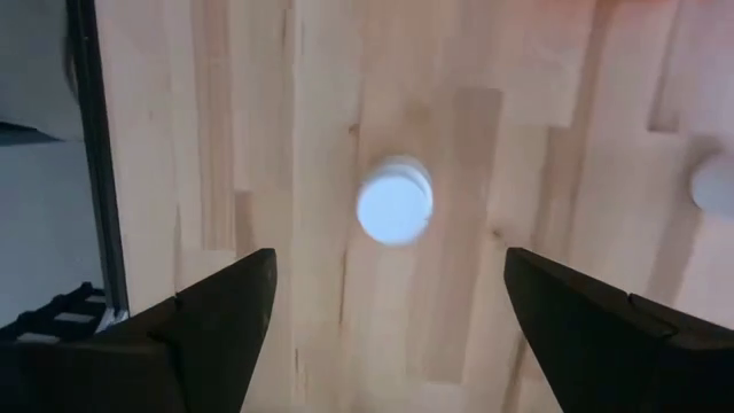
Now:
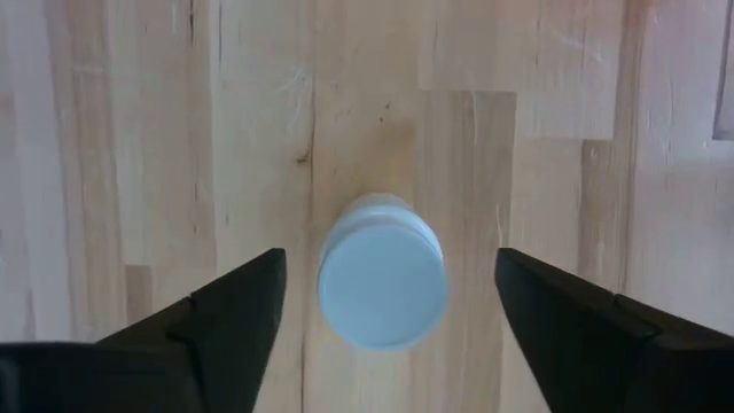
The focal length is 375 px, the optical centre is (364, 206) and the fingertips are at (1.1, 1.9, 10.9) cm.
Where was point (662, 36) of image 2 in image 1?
[617, 51]
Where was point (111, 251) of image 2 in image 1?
[227, 182]
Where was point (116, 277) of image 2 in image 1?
[229, 200]
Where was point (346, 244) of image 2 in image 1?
[376, 187]
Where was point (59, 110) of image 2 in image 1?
[198, 88]
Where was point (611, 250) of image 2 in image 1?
[563, 203]
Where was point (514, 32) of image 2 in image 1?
[506, 47]
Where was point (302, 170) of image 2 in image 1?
[352, 136]
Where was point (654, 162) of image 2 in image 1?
[601, 144]
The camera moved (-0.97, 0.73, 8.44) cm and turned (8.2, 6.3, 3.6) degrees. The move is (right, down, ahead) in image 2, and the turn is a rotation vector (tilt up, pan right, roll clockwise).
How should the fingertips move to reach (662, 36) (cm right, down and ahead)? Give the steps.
Match in image 1: (617, 51)
Lens distortion: small
Without the rotation = (617, 51) rotated by (-8.2, -6.3, -3.6) degrees = (544, 106)
Disparity in x = 544 - 662 = -118 px
Pixels from centre = 544 - 364 = 180 px
Depth = (focal length * move right - pixels from centre * move ahead) / disparity = (375 * (-0.97) - 180 * 8.44) / (-118) = (-363.75 - 1519.2) / (-118) = -1882.95 / (-118) = 16.0 cm
Right of the camera: about 12.9 cm
Down from the camera: about -7.3 cm
Offset = (right, down, depth) - fingertips = (12.9, -7.3, 16.0) - (1.1, 1.9, 10.9) = (11.8, -9.2, 5.1) cm
Between the fingers? no
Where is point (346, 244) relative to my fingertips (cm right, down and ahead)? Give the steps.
Match in image 1: (376, 187)
Lens distortion: small
Without the rotation = (376, 187) rotated by (-8.2, -6.3, -3.6) degrees = (335, 241)
Disparity in x = 335 - 346 = -11 px
Pixels from centre = 335 - 364 = -29 px
Depth = (focal length * move right - pixels from centre * move ahead) / disparity = (375 * (-0.97) - (-29) * 8.44) / (-11) = (-363.75 - (-244.76)) / (-11) = -118.99 / (-11) = 10.8 cm
Right of the camera = (x - centre x) * depth / focal length = (346 - 364) * 10.8 / 375 = -0.5 cm
Down from the camera = (y - centre y) * depth / focal length = (244 - 206) * 10.8 / 375 = 1.1 cm
Offset = (right, down, depth) - fingertips = (-0.5, 1.1, 10.8) - (1.1, 1.9, 10.9) = (-1.6, -0.8, -0.1) cm
Between the fingers? yes
